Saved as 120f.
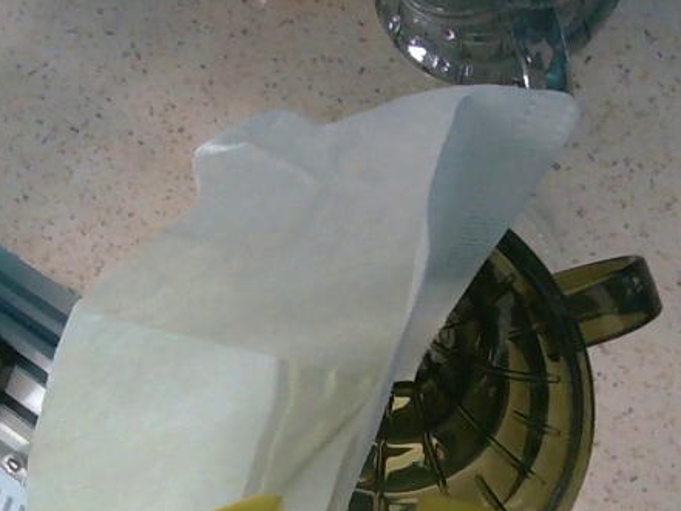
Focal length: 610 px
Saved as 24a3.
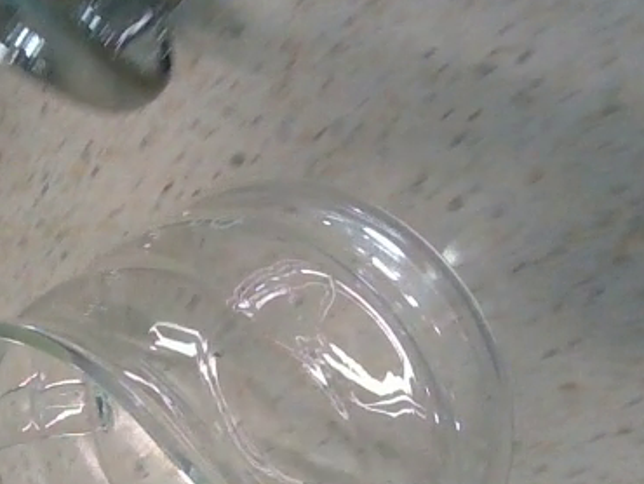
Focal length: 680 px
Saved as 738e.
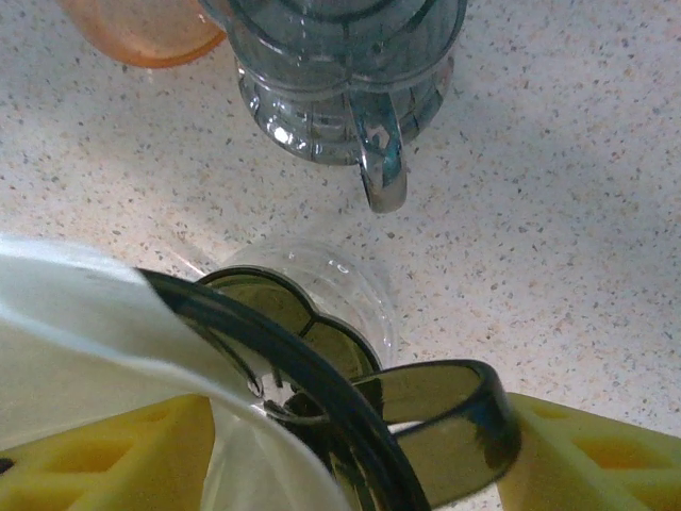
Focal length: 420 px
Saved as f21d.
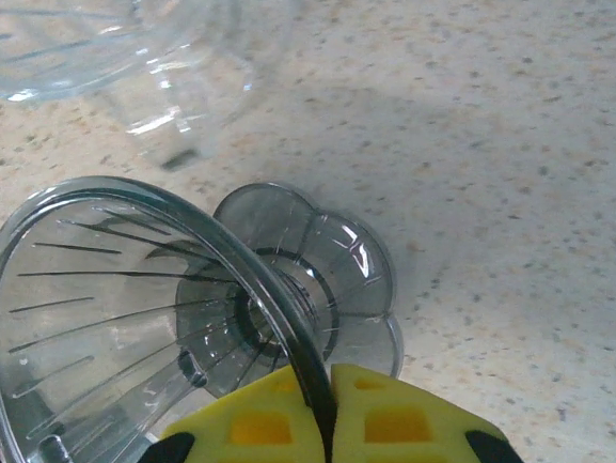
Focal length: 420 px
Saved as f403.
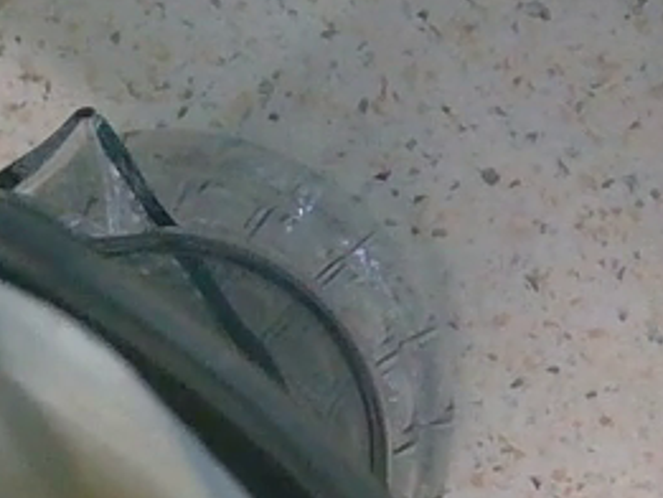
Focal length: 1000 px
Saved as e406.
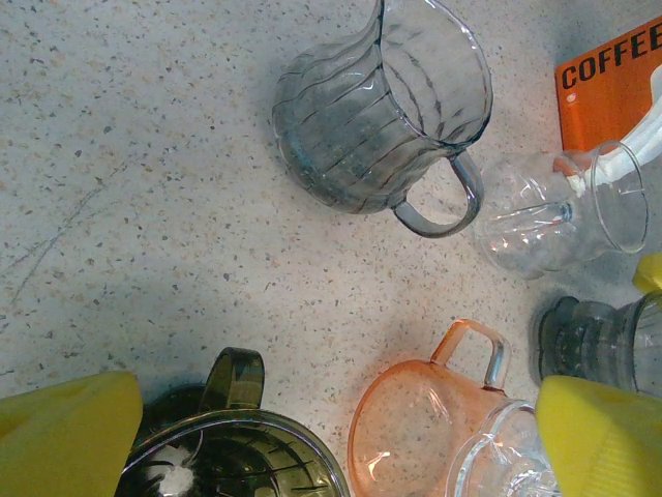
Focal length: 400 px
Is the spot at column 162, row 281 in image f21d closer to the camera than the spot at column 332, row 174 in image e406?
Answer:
yes
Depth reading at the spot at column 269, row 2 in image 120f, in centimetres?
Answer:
31.5
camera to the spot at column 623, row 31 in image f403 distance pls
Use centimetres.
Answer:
20.7
